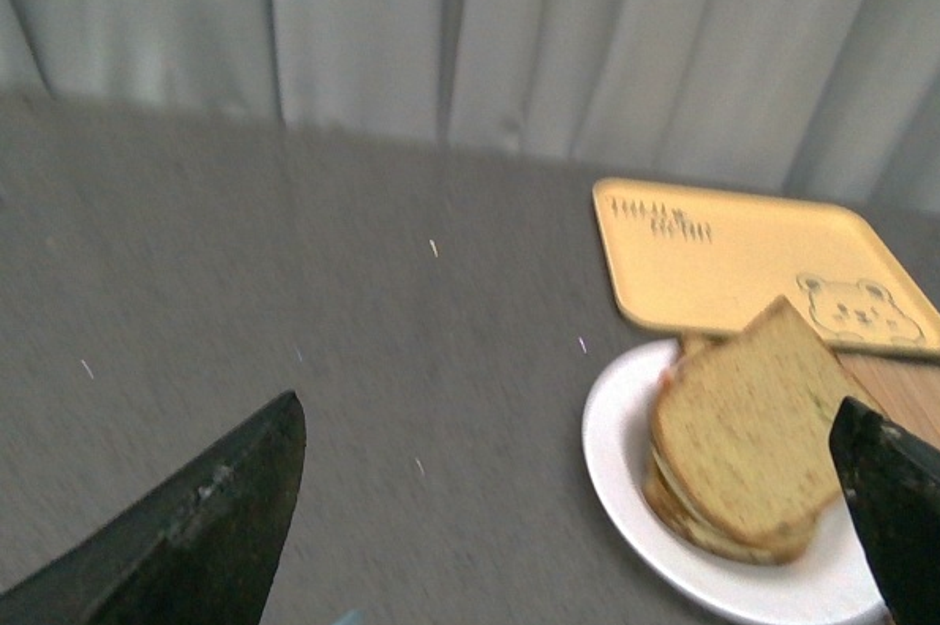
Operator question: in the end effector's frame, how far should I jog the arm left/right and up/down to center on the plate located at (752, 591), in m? right by 0.124; down by 0.230
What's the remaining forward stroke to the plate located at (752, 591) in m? 0.135
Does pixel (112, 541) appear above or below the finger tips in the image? below
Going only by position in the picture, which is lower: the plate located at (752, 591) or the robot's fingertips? the plate located at (752, 591)
